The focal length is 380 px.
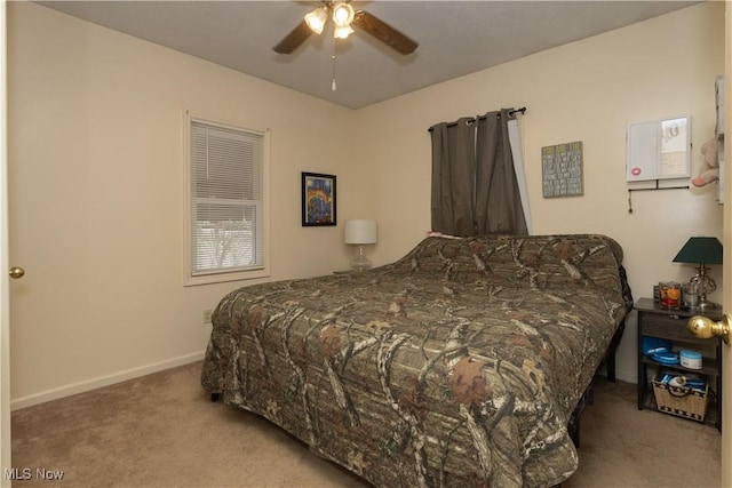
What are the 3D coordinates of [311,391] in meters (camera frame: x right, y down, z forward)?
(-0.24, 0.66, 1.72)

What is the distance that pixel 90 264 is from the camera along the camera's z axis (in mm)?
2674

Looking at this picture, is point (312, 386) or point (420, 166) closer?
point (312, 386)

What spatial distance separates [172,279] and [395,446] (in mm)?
2394

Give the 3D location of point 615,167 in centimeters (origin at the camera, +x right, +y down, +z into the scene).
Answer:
(182, -56, 281)

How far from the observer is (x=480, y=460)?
1188 mm

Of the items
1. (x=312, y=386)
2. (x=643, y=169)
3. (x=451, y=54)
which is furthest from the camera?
(x=451, y=54)

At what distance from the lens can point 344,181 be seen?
445 cm

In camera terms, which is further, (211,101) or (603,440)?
(211,101)

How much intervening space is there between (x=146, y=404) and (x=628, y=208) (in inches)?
138

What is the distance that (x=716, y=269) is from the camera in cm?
245

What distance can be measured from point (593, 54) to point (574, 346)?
8.03 feet

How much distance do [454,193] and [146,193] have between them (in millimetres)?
2587

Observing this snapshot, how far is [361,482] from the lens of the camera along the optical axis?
5.45 feet

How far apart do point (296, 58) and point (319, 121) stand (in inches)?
38.4

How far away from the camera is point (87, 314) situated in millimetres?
2664

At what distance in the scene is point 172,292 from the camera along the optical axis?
3082 mm

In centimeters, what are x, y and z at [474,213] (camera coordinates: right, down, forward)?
(98, -28, 348)

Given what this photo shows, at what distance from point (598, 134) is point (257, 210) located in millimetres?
2913

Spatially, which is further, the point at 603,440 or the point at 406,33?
the point at 406,33

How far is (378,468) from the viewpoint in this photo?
148 centimetres

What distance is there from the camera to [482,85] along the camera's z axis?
11.5 ft

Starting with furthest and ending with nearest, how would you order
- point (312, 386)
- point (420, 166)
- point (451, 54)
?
point (420, 166) → point (451, 54) → point (312, 386)
